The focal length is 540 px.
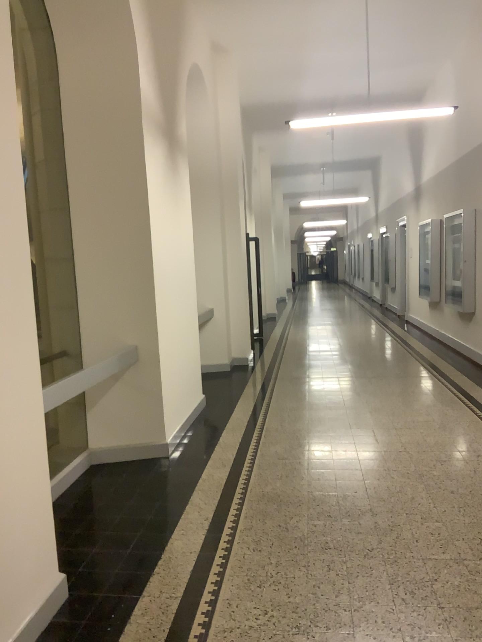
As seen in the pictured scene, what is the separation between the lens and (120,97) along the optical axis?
13.9 ft

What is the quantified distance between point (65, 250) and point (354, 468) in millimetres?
2837

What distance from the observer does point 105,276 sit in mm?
4340

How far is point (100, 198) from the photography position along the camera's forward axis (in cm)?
428

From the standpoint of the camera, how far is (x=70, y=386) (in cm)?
340

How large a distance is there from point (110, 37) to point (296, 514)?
146 inches

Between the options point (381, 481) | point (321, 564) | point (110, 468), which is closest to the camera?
point (321, 564)

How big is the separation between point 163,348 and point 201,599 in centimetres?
246

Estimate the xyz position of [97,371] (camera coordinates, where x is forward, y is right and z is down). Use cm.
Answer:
(364, -96, 39)

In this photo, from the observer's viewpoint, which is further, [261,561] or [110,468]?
[110,468]

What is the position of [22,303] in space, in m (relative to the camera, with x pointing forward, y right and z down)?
(2.39, -0.97, -0.05)

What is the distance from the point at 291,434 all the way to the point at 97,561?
7.60 feet

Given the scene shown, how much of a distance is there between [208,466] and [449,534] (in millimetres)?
1844

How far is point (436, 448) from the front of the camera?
14.1 feet

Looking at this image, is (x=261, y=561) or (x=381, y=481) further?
(x=381, y=481)

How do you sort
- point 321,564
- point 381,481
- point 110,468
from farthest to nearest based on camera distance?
point 110,468
point 381,481
point 321,564

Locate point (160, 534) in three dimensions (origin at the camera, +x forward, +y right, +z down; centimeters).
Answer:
(318, -47, 131)

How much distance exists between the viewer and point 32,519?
7.81ft

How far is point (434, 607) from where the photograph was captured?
2.41m

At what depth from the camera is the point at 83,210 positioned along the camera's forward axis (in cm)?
427

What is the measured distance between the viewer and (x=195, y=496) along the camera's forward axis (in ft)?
12.1

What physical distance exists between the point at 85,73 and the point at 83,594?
3625 mm

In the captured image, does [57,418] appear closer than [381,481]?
No
